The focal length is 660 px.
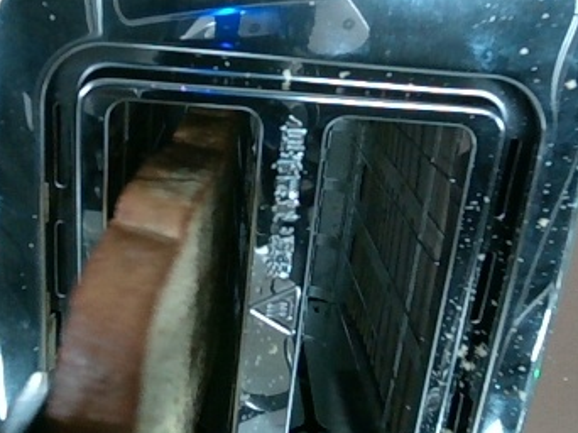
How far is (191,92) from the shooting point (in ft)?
0.49

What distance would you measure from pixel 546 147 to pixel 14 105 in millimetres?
127

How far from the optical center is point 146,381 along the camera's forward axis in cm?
13.5

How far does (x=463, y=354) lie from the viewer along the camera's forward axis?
0.602 feet

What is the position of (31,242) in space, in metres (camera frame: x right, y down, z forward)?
(-0.064, 0.006, 0.159)

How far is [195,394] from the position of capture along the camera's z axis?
7.05 inches

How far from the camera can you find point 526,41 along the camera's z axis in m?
0.15

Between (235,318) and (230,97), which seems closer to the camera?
(230,97)

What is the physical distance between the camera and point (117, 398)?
12.9 cm

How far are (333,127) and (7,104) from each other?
0.253ft

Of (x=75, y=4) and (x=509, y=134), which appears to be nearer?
(x=75, y=4)

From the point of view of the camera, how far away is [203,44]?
0.470 feet

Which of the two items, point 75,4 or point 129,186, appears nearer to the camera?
point 75,4

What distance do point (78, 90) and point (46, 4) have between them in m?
0.02

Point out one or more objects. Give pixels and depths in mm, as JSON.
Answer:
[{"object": "slice", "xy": [156, 298], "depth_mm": 137}]

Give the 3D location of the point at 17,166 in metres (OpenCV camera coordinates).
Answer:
(-0.065, -0.012, 0.152)

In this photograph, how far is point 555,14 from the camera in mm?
148

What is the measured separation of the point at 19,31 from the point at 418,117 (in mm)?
94
